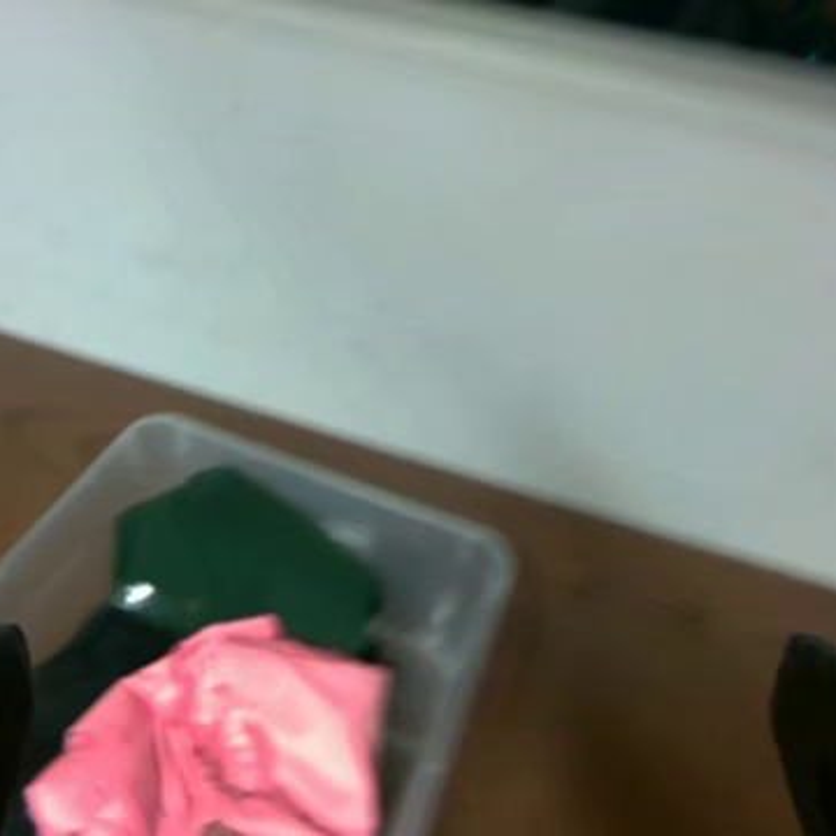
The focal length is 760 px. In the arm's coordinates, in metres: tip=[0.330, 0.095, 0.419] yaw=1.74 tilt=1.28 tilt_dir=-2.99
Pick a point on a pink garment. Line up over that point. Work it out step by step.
Pink garment: pixel (233, 725)
Spot straight below the gripper: below the image
Gap right in the image: about -0.068 m
Gap up in the image: about 0.140 m
Image right, in the arm's axes = (cos(yaw), sin(yaw)) = (cos(1.74), sin(1.74)) = (-0.168, 0.986)
Image up, in the arm's axes = (-sin(yaw), cos(yaw)) = (-0.986, -0.168)
Move = gap right * image right + gap up * image up = -0.068 * (-0.168, 0.986) + 0.140 * (-0.986, -0.168) = (-0.127, -0.091) m
Goal = tip + move = (0.330, 0.095) + (-0.127, -0.091) = (0.203, 0.004) m
Distance to move = sqrt((-0.127)^2 + (-0.091)^2) = 0.156 m
Already lined up (within 0.02 m)? 0.156 >= 0.02, so no
